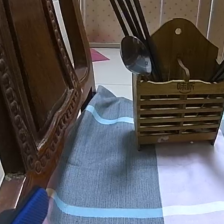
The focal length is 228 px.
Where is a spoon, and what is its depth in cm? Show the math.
Pixel: (136, 54)
Edge pixels: (121, 59), (149, 53)
Apparent size = sqrt((149 - 121)^2 + (59 - 53)^2) = 29 px
Real size ≈ 3.4 cm
Depth = focal length * real size / apparent size = 228 * 3.4 / 29 = 26.7 cm
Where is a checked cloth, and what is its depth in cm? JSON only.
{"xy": [114, 183], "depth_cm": 31.5}
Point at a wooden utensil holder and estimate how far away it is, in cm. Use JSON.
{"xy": [182, 113], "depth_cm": 34.4}
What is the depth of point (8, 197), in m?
0.172
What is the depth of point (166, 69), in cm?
35.6
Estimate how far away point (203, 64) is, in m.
0.358
